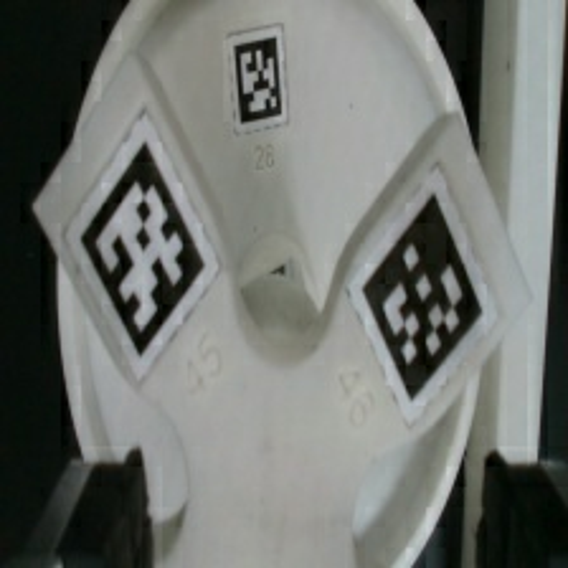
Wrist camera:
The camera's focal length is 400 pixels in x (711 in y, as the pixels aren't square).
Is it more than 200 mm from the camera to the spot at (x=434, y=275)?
Nope
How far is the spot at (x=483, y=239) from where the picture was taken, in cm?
8.9 cm
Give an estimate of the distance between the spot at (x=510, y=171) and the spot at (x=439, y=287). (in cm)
10.9 cm
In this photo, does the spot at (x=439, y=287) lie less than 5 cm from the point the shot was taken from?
Nope
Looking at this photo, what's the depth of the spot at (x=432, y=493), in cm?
20.3 cm
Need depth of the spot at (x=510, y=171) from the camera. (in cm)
17.4 cm
